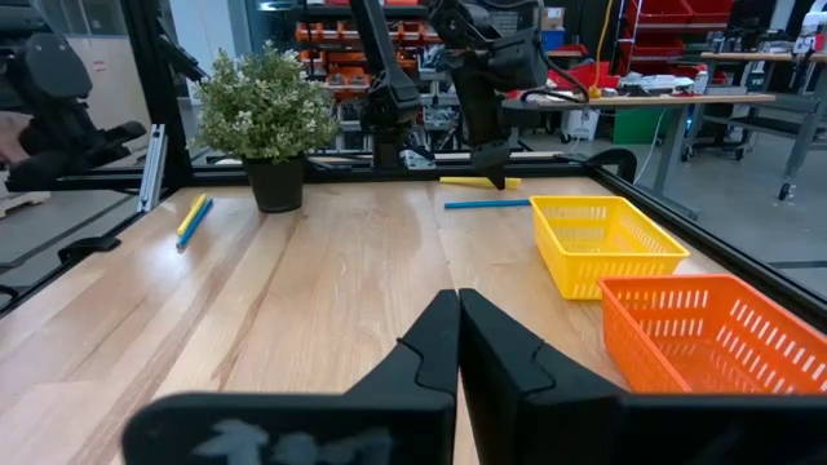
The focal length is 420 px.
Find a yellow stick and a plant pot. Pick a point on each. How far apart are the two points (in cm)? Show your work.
Yellow stick: pixel (199, 200), depth: about 63.5 cm
Plant pot: pixel (277, 180), depth: about 57.4 cm
Difference in the image plane: about 14.2 cm
Depth difference = 63.5 - 57.4 = 6.1 cm
Total distance = sqrt(difference in the image plane^2 + depth difference^2) = sqrt(14.2^2 + 6.1^2) = 15.5 cm
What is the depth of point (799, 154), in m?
3.043
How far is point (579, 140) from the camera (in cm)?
505.5
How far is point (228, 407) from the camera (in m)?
0.034
